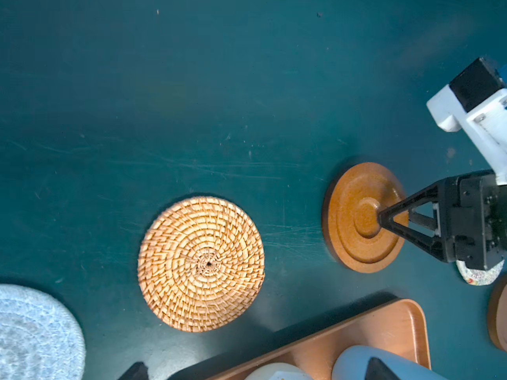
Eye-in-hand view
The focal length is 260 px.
- which is nearer, the tan rattan coaster @ (202, 247) or the brown wooden coaster @ (364, 246)
Use a full sentence.
- Between the tan rattan coaster @ (202, 247) and the brown wooden coaster @ (364, 246), the one more in the foreground is the tan rattan coaster.
- What width must the gripper clear to close on the tan rattan coaster @ (202, 247)? Use a full sentence.
- The tan rattan coaster @ (202, 247) has a width of 10.6 centimetres.
